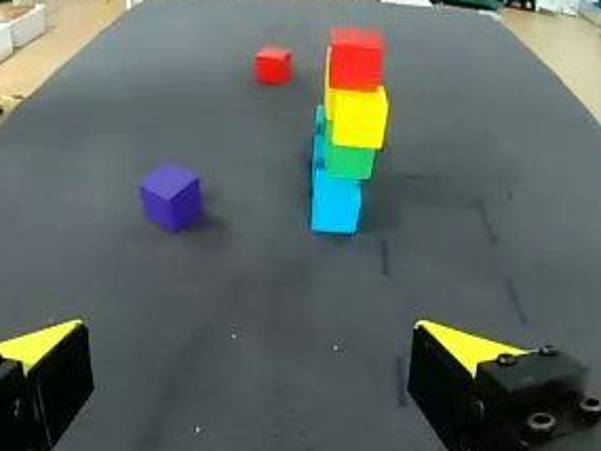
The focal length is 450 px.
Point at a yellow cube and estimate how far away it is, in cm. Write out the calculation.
Pixel: (363, 112)
Edge pixels: (330, 120), (387, 117)
Span in the image = √((387 - 330)² + (120 - 117)²) = 57 px
Real span ≈ 3.4 cm
Depth = focal length × real span / span in the image = 450 × 3.4 / 57 = 26.8 cm
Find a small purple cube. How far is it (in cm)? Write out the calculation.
Pixel: (171, 192)
Edge pixels: (170, 165), (170, 230)
Span in the image = 230 - 165 = 65 px
Real span ≈ 4.4 cm
Depth = focal length × real span / span in the image = 450 × 4.4 / 65 = 30.5 cm
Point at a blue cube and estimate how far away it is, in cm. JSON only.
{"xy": [334, 213], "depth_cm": 28.7}
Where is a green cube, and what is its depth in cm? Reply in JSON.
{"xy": [344, 161], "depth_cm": 27.2}
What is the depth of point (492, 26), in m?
0.68
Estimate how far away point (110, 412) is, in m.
0.19
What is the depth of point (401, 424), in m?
0.18
